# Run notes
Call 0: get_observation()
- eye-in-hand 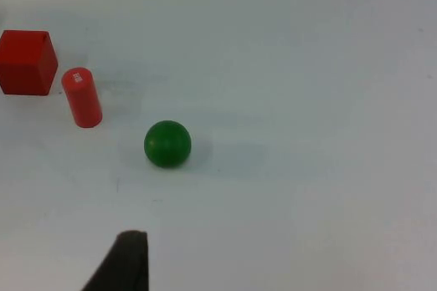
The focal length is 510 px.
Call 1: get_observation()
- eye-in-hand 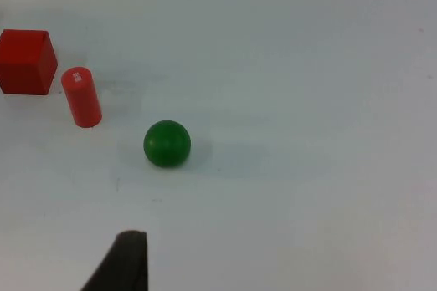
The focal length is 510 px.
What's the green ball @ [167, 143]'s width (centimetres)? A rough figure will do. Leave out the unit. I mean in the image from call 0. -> 4
